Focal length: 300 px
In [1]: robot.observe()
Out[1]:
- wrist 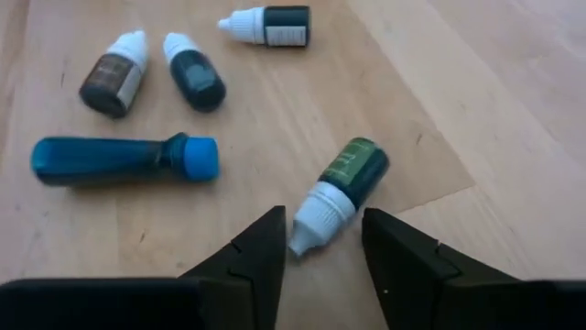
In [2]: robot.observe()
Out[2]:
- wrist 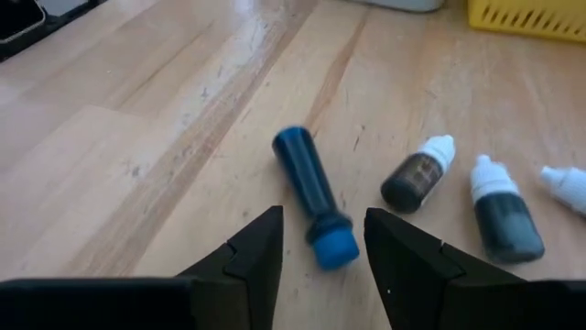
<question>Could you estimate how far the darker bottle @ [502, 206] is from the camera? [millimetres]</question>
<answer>116 mm.</answer>
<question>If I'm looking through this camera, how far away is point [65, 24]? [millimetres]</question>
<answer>About 244 mm from the camera.</answer>
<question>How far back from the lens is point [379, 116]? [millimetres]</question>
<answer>Roughly 172 mm from the viewpoint.</answer>
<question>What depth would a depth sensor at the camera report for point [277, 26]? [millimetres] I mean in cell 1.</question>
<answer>It's 148 mm away.</answer>
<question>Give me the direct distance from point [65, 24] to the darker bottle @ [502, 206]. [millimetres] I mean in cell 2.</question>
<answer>My estimate is 331 mm.</answer>
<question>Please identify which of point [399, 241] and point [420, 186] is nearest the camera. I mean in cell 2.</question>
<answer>Looks like point [399, 241].</answer>
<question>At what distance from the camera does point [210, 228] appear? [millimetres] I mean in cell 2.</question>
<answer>Depth: 129 mm.</answer>
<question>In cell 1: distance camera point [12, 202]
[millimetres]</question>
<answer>Looks like 117 mm.</answer>
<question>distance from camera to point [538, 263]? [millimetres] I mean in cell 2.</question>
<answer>The camera is 118 mm from point [538, 263].</answer>
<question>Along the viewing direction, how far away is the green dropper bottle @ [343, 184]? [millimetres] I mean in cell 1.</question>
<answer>Somewhere near 104 mm.</answer>
